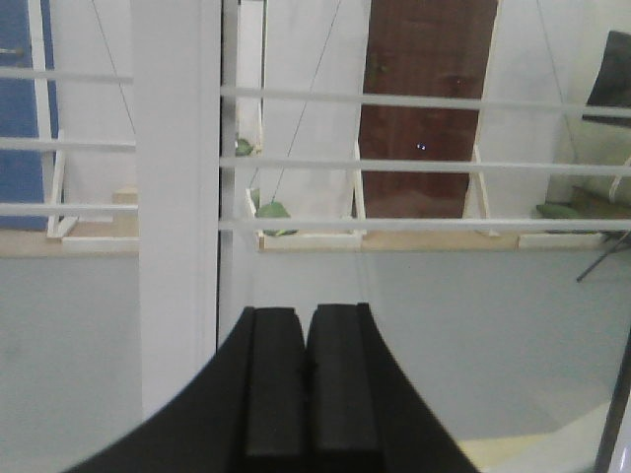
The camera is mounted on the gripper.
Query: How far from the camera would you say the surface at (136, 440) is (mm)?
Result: 69 millimetres
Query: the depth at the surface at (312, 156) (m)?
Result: 0.502 metres
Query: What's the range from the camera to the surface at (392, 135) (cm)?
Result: 51.7 centimetres
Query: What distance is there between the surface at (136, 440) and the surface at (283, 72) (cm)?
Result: 44.0 centimetres
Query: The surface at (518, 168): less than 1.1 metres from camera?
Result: Yep
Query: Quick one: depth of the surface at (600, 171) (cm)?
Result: 57.3 centimetres
